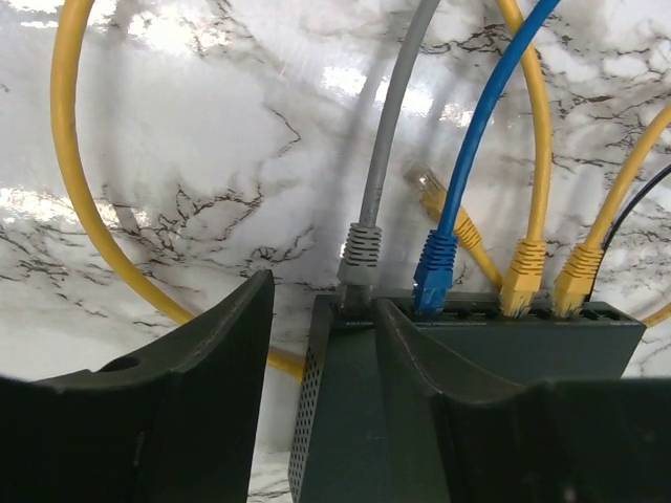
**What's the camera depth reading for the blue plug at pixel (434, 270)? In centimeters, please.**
~15.8 centimeters

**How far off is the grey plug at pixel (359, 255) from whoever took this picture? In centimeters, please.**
~14.7 centimeters

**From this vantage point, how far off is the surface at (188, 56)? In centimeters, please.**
~13.4 centimeters

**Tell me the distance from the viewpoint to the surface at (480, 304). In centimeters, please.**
~18.3 centimeters

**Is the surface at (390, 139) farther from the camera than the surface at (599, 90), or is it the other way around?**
the surface at (599, 90)

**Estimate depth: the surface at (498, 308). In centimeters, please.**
~18.3 centimeters

